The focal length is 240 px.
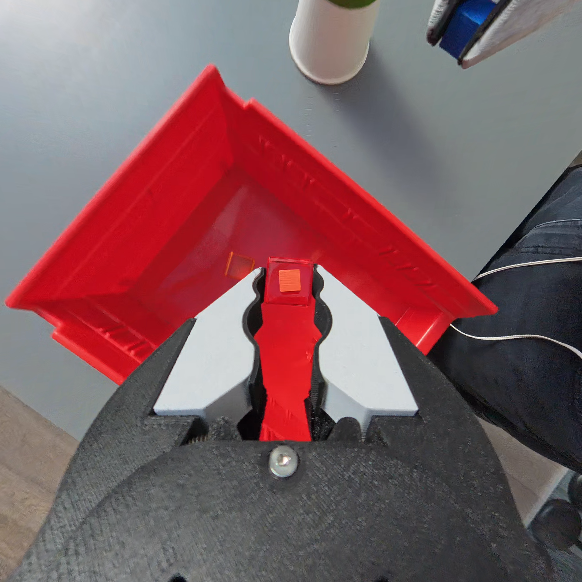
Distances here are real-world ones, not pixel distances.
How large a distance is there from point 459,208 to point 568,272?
0.393ft

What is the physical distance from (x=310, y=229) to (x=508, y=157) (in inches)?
10.20

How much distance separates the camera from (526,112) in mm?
296

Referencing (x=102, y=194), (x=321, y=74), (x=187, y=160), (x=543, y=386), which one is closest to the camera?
(x=102, y=194)

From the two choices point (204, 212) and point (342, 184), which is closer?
point (342, 184)

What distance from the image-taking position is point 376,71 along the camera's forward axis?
278mm

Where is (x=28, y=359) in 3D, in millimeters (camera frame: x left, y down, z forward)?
(273, 72, 254)

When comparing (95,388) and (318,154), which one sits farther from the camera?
(95,388)

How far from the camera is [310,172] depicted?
193 millimetres

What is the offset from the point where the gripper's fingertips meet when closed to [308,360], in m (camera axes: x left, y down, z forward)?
(-0.021, 0.094, 0.128)

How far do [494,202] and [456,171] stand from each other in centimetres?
6.2

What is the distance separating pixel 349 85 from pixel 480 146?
0.173 m

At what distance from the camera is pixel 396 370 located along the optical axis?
7.3 centimetres

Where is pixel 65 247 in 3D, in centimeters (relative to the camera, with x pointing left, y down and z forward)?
(15.0, -2.9, 16.2)

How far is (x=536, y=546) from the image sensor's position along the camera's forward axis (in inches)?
46.54

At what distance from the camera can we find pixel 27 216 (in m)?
0.250

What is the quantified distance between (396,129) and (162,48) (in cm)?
26.8

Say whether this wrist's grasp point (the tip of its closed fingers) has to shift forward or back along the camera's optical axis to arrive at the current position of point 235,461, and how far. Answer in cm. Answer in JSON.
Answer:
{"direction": "back", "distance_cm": 10.3}

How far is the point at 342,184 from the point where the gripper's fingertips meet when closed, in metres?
0.080

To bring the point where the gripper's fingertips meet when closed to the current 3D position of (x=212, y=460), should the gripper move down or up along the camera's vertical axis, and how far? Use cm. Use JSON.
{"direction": "down", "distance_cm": 4.9}

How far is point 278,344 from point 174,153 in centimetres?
20.3

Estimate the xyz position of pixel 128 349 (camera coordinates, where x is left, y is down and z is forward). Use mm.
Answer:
(127, 46, 191)

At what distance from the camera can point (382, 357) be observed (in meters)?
0.077

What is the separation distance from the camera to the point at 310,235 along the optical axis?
0.276m

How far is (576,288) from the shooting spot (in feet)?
0.753

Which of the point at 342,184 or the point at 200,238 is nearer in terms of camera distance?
the point at 342,184

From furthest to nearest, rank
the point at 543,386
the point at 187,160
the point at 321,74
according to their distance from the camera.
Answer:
the point at 321,74 → the point at 543,386 → the point at 187,160
